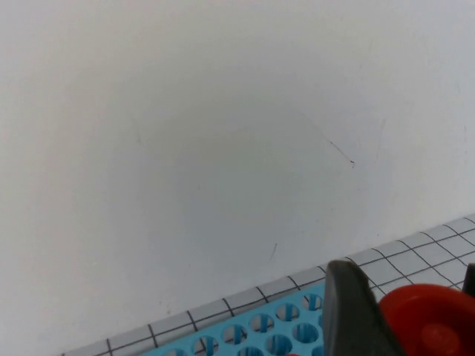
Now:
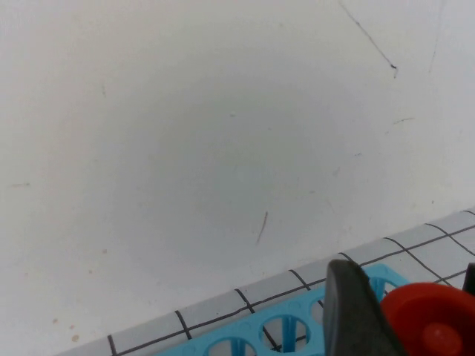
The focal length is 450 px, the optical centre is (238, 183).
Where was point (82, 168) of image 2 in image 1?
[178, 228]
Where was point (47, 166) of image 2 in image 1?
[162, 229]
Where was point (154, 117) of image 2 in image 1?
[218, 200]
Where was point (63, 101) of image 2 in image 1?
[174, 196]
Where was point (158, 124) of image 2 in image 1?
[219, 203]
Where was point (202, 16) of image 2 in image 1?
[247, 148]
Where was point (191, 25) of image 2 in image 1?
[241, 153]
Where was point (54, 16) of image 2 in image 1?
[175, 159]
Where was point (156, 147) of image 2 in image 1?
[217, 215]
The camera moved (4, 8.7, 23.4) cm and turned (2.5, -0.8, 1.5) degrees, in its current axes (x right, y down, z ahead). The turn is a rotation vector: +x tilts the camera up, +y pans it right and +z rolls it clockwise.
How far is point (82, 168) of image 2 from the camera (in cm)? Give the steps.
Same point in image 1: (178, 228)
Lens distortion: small
Without the rotation = (178, 228) rotated by (-2.5, 0.8, -1.5) degrees = (186, 249)
Disparity in x = 186 - 82 = 104 px
Pixels from centre = 186 - 238 = -52 px
Depth = (focal length * move right - pixels from centre * move ahead) / disparity = (450 * 4 - (-52) * 23.4) / 104 = (1800 - (-1216.8)) / 104 = 3016.8 / 104 = 29.0 cm
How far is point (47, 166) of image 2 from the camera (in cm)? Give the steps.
Same point in image 1: (162, 229)
Lens distortion: small
Without the rotation = (162, 229) rotated by (-2.5, 0.8, -1.5) degrees = (170, 251)
Disparity in x = 170 - 47 = 123 px
Pixels from centre = 170 - 238 = -68 px
Depth = (focal length * move right - pixels from centre * move ahead) / disparity = (450 * 4 - (-68) * 23.4) / 123 = (1800 - (-1591.2)) / 123 = 3391.2 / 123 = 27.6 cm
